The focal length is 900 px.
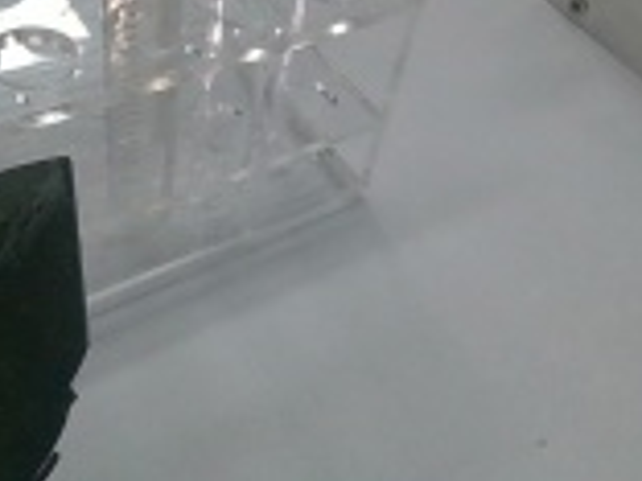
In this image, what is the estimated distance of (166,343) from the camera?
219mm

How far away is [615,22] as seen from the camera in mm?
321

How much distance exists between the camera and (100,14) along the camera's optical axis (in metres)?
0.18

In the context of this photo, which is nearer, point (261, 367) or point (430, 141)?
point (261, 367)

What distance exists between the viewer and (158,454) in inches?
7.89

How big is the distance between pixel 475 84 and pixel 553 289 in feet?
0.29

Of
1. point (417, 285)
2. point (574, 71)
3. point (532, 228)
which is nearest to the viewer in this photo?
point (417, 285)

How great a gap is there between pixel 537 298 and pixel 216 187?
0.09 meters

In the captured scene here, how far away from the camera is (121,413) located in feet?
0.68

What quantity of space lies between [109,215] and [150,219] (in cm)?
1.3

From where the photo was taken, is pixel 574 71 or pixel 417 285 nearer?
pixel 417 285

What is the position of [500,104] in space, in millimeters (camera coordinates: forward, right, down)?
(299, 60, -46)

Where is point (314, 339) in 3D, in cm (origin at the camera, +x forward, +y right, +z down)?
(22.7, -0.1, 2.5)

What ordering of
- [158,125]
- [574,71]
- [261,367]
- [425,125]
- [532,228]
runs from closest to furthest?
[158,125] → [261,367] → [532,228] → [425,125] → [574,71]

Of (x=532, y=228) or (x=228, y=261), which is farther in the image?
(x=532, y=228)

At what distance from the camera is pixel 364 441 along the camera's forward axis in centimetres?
21.0

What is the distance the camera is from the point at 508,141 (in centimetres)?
28.7

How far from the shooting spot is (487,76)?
0.31 meters

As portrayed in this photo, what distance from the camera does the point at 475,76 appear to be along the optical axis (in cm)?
30.7

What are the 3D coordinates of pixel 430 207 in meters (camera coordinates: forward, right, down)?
(0.263, 0.032, -0.010)

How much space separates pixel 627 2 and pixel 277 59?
176mm

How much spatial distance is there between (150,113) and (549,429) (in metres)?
0.12

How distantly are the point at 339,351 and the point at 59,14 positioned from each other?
0.10m
